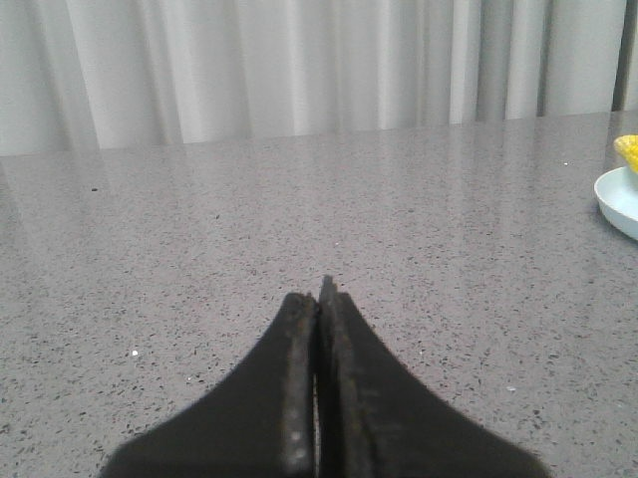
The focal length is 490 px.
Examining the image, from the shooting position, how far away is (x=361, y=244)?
14.72 inches

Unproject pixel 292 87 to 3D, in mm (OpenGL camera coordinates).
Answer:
(-40, 189, -713)

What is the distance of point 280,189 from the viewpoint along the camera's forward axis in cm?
50.9

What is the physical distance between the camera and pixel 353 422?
0.071 m

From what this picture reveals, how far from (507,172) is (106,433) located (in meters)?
0.431

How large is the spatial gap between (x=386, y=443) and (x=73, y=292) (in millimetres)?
329

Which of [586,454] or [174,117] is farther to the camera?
[174,117]

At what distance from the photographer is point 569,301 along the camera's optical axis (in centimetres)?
28.4

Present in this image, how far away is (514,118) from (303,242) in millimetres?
509

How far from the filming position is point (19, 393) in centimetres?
24.5

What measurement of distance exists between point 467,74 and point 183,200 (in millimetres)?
459

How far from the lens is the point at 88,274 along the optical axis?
361 millimetres

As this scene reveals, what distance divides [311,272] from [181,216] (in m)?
0.176

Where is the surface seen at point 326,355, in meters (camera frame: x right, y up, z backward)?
(0.001, -0.029, -0.101)

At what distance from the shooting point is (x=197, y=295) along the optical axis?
1.053 feet

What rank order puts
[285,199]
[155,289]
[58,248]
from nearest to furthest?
[155,289] < [58,248] < [285,199]

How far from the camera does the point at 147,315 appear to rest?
304 millimetres

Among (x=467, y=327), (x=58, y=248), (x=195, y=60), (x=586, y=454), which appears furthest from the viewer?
(x=195, y=60)

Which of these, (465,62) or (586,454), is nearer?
(586,454)

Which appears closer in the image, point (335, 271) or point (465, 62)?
point (335, 271)

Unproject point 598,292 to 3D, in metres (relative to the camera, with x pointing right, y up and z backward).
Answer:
(0.164, -0.044, -0.291)

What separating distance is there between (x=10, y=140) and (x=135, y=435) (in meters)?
0.668

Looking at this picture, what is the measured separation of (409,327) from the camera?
0.895 ft
